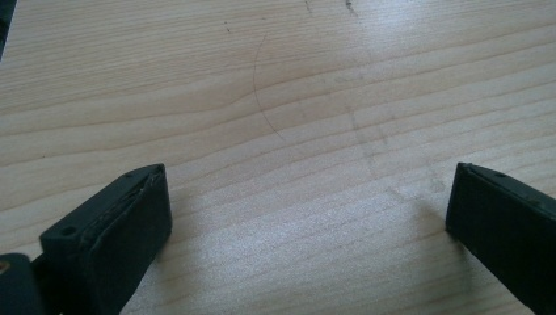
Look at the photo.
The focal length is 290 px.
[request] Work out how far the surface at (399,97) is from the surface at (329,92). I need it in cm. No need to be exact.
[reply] 3cm
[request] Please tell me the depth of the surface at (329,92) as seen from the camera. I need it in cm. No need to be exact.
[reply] 12cm
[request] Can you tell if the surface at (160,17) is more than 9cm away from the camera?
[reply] yes
